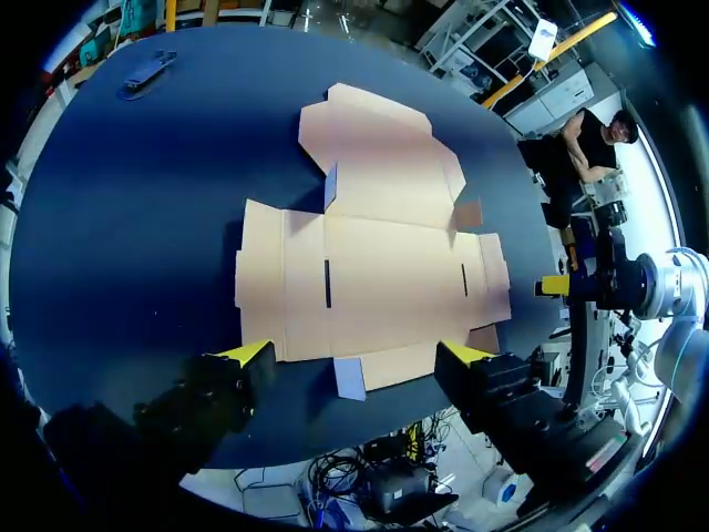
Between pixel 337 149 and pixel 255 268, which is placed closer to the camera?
pixel 255 268

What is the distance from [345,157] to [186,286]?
0.704ft

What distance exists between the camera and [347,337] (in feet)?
0.688

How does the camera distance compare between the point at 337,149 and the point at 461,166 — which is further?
the point at 461,166

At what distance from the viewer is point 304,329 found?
19.5 cm

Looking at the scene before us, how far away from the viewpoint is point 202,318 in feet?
0.528

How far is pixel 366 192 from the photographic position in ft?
0.839

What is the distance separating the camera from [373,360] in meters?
0.215

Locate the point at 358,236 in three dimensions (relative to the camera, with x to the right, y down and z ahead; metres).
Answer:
(0.002, -0.024, 0.238)

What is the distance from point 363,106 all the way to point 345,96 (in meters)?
0.032

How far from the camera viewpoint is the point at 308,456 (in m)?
0.166

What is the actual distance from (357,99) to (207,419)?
0.381 m

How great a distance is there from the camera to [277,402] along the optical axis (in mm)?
171

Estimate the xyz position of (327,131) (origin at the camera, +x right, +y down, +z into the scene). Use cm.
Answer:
(-3.5, -15.7, 25.3)

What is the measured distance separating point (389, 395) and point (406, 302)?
10.3cm

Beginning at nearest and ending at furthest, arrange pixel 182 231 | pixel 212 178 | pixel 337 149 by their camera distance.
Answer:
pixel 182 231, pixel 212 178, pixel 337 149

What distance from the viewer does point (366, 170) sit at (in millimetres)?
263

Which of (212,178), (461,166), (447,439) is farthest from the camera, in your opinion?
(447,439)

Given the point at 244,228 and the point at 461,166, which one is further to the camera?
the point at 461,166

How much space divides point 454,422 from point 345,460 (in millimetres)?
816

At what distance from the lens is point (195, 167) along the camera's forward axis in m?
0.181

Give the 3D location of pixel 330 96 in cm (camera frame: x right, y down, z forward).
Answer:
(-3.6, -23.0, 27.1)

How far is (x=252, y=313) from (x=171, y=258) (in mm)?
90
